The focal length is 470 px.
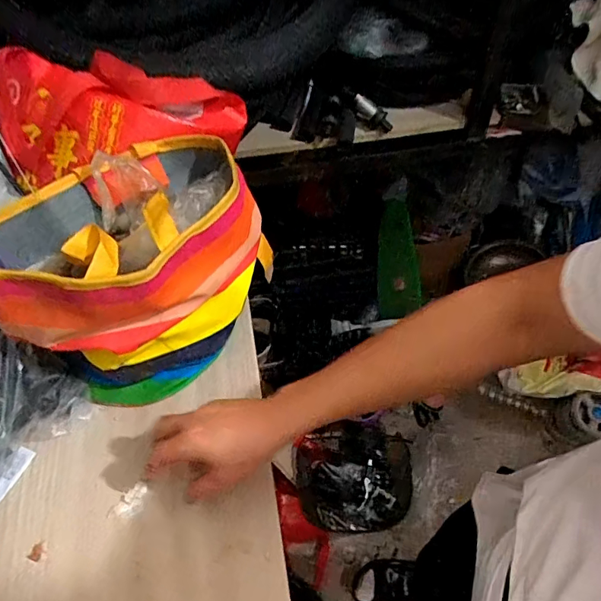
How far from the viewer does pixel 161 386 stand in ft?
1.946

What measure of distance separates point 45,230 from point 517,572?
541 millimetres

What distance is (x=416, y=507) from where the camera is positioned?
1.287m

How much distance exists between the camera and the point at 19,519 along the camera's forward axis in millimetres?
518

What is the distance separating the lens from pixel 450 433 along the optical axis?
134.4cm

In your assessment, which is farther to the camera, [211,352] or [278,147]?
[278,147]

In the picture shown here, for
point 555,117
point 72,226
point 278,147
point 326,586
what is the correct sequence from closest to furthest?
point 72,226 < point 278,147 < point 555,117 < point 326,586

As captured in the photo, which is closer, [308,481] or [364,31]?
[364,31]

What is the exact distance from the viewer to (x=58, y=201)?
510mm

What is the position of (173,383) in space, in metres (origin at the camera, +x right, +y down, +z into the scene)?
(-0.159, 0.106, 0.595)

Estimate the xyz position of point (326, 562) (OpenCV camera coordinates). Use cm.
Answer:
(7.3, 72.8, 126.8)

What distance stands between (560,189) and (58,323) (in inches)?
60.25

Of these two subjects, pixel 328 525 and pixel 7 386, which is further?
pixel 328 525

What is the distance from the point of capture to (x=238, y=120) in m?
0.611

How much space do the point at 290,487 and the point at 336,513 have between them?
0.148 m

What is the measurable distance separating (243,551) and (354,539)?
0.908 metres

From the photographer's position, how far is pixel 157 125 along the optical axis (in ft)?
1.833

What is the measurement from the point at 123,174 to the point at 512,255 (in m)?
1.486

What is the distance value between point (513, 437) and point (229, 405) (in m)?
1.155

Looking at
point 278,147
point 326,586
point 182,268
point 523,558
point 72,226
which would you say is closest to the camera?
point 523,558

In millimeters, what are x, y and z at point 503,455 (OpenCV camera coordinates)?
(597, 457, 1332)

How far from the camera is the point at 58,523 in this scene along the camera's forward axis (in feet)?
1.681

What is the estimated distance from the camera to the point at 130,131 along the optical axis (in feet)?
1.809
